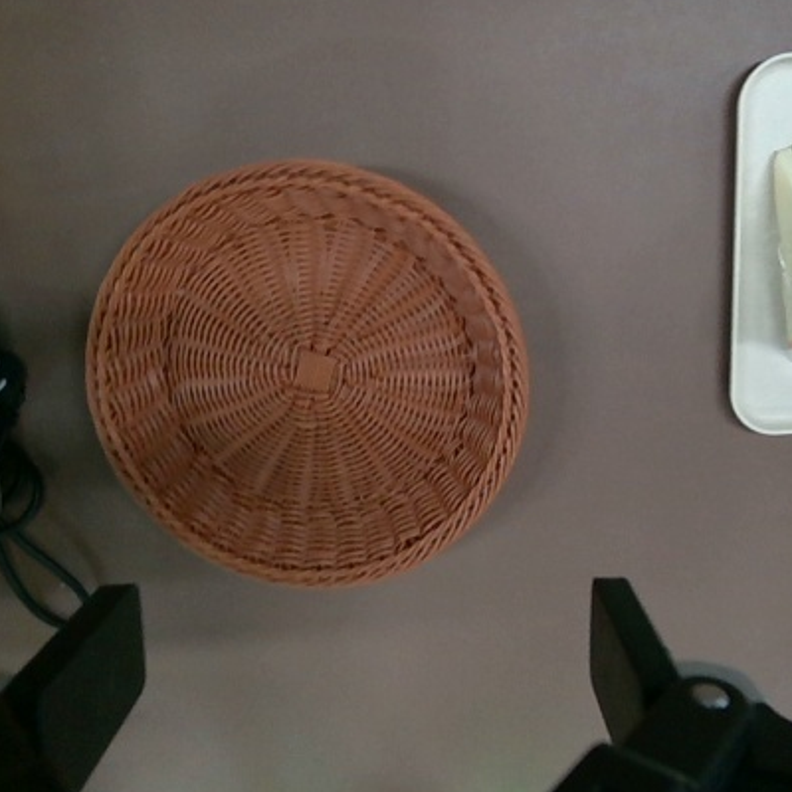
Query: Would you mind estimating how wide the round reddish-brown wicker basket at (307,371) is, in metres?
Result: Just about 0.287 m.
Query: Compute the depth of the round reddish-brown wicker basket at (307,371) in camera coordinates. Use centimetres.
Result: The depth is 54.6 cm.
